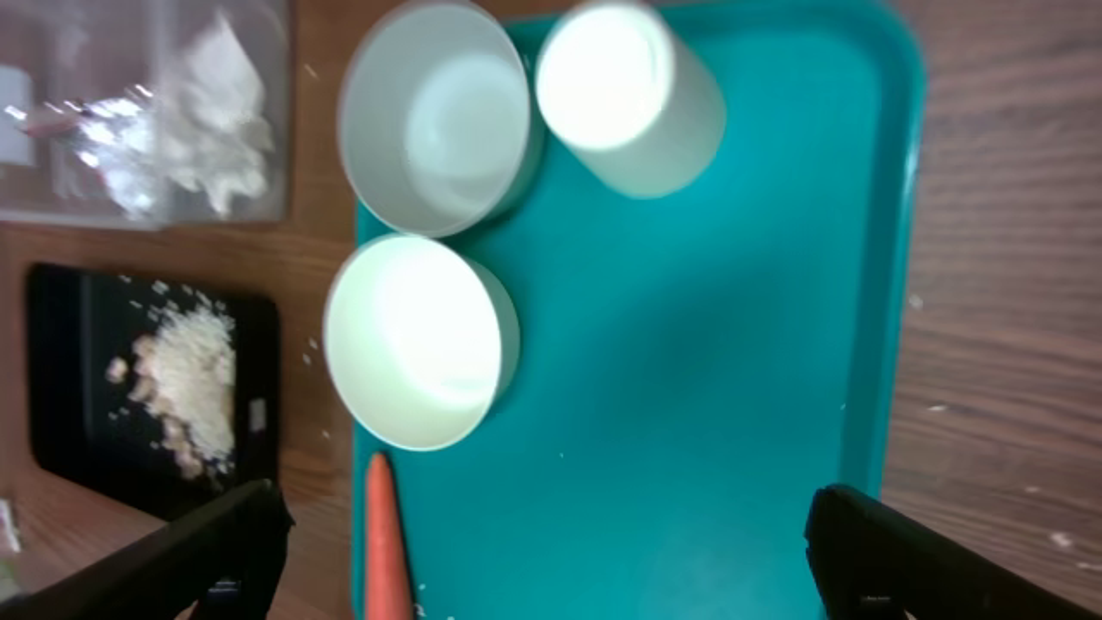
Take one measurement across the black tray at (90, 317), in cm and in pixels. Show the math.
True span ≈ 19.1 cm
Edge pixels: (149, 512), (153, 281)
Span in the image = √((153 - 149)² + (512 - 281)²) = 231 px
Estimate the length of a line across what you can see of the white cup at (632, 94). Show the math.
True span ≈ 5.6 cm
Edge pixels: (573, 151), (684, 47)
Span in the image = √((684 - 573)² + (151 - 47)²) = 152 px
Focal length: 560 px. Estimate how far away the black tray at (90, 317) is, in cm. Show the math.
Distance from the camera = focal length × true span / span in the image = 560 × 19.1 / 231 = 46.3 cm
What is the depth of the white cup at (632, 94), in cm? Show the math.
Distance from the camera = focal length × true span / span in the image = 560 × 5.6 / 152 = 20.6 cm
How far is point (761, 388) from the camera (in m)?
0.278
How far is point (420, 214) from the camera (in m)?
0.323
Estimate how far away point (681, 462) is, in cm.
29.8
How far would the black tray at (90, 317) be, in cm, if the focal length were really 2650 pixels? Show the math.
Distance from the camera = focal length × true span / span in the image = 2650 × 19.1 / 231 = 219.1 cm
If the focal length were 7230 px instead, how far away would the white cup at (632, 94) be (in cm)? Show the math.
Distance from the camera = focal length × true span / span in the image = 7230 × 5.6 / 152 = 266.4 cm
